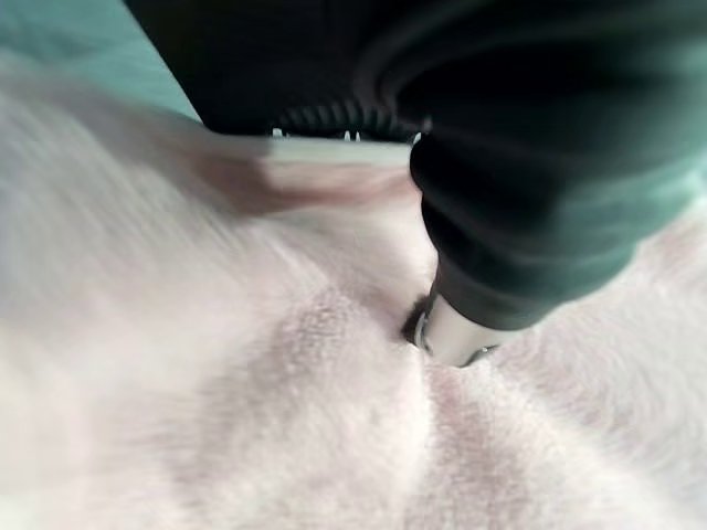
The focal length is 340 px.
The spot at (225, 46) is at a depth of 125 millimetres.
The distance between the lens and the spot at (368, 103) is 63 millimetres.
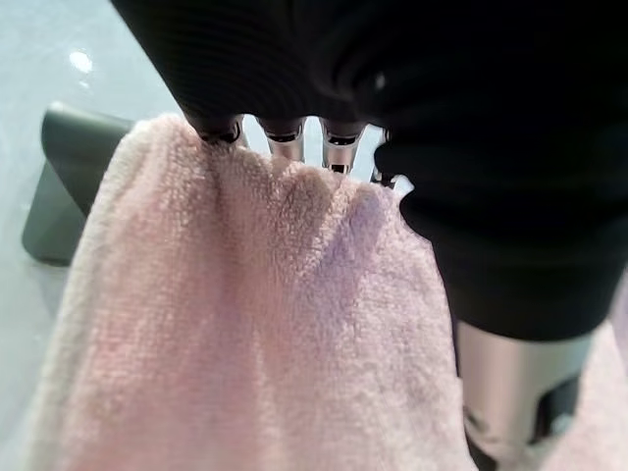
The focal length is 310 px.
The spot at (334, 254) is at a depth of 145 millimetres.
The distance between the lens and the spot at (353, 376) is 150 millimetres.
